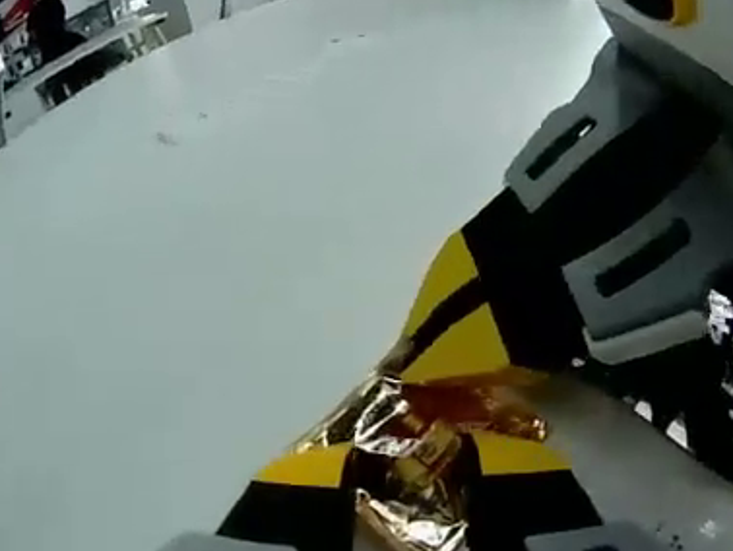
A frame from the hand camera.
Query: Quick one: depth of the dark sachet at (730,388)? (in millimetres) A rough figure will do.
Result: 106 mm, roughly.
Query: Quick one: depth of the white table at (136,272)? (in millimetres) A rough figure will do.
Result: 212 mm, roughly.
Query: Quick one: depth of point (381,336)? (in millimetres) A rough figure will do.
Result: 160 mm, roughly.
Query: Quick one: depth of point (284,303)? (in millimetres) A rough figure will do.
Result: 180 mm, roughly.
